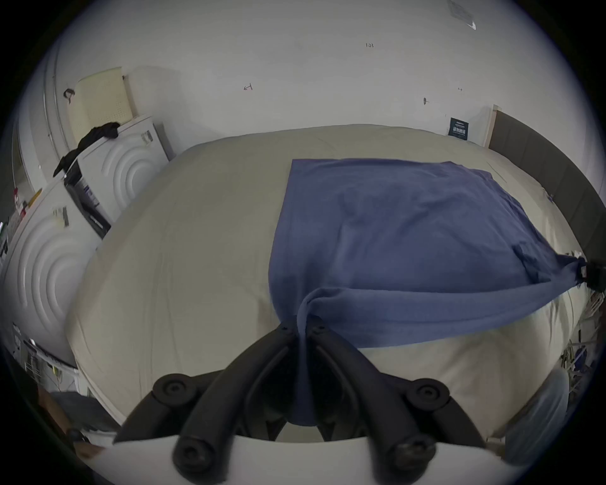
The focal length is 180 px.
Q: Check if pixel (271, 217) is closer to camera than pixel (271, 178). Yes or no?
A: yes
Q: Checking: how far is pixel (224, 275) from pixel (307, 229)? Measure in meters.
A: approx. 0.138 m
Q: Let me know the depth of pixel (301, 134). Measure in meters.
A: approx. 0.664 m
